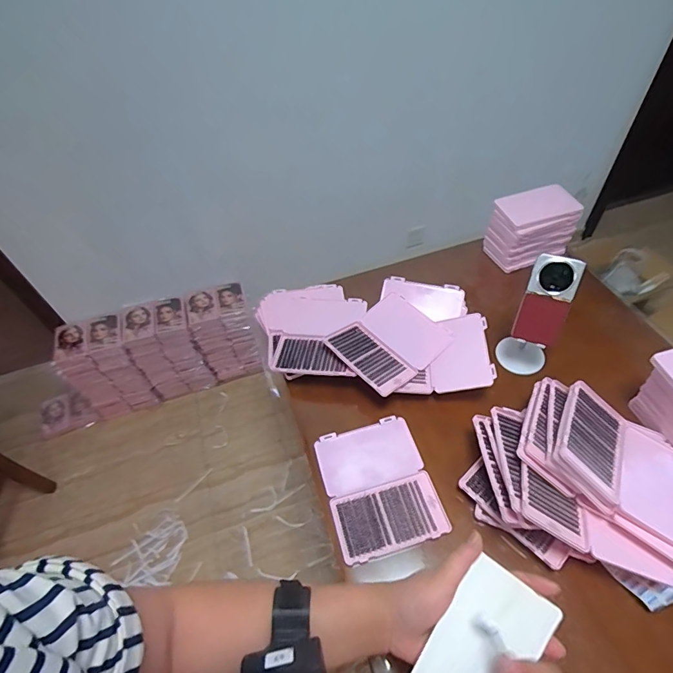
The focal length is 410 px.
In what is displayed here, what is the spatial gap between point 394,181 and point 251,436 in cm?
126.4

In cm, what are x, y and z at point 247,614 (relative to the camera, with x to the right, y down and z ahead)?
(-8.4, 26.2, 38.6)

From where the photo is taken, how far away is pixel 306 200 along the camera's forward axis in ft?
5.37

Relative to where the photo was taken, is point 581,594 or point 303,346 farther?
point 303,346

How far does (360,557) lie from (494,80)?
179.9cm

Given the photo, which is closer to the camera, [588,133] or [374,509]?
[374,509]

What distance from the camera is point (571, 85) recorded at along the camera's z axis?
1707 millimetres

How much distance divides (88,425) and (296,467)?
97.8 centimetres

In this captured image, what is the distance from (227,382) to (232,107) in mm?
1205

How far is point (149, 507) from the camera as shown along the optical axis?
5.279 ft

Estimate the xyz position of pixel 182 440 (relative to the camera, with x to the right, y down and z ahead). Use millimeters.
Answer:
(-661, 446, 1747)

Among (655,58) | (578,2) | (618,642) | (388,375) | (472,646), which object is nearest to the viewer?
(472,646)

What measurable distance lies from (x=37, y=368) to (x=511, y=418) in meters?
2.39

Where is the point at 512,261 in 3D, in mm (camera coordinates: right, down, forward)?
(447, -190, 1033)

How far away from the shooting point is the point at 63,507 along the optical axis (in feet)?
5.51

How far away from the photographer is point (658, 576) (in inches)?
22.38

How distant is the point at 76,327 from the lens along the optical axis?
5.306ft

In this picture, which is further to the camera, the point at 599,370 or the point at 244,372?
the point at 244,372

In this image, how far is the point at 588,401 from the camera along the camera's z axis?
27.38 inches

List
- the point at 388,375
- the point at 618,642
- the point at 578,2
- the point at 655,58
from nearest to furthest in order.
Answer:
1. the point at 618,642
2. the point at 388,375
3. the point at 578,2
4. the point at 655,58

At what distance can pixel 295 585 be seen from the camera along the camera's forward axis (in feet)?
1.36

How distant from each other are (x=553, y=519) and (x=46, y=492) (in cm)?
189.8

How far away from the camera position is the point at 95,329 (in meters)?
1.65
